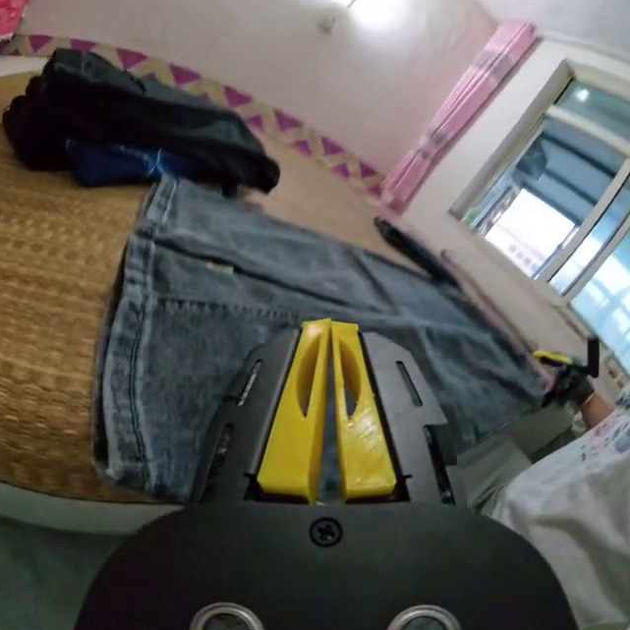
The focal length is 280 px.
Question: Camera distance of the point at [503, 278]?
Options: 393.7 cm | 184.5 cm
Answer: 184.5 cm

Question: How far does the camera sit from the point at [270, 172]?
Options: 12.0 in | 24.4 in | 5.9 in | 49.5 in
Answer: 24.4 in

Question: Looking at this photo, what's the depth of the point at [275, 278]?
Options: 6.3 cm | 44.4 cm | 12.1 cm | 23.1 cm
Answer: 44.4 cm

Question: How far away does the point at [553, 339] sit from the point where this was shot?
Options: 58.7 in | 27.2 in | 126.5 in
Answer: 58.7 in

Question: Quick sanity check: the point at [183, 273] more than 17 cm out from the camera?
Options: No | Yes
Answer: Yes

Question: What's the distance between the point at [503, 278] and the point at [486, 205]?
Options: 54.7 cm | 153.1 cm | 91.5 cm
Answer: 91.5 cm

